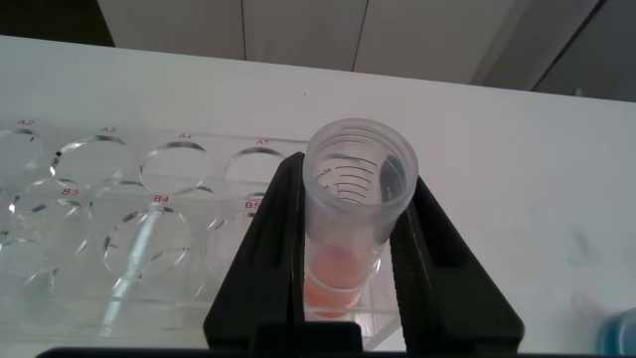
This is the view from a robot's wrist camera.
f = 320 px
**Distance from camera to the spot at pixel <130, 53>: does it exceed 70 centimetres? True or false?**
false

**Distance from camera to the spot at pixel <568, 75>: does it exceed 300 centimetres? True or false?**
false

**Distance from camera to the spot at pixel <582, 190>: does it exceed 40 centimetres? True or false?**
false

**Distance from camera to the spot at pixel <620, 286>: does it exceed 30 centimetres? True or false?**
false

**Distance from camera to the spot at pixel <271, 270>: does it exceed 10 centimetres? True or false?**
false

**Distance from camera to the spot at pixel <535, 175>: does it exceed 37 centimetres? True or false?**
false

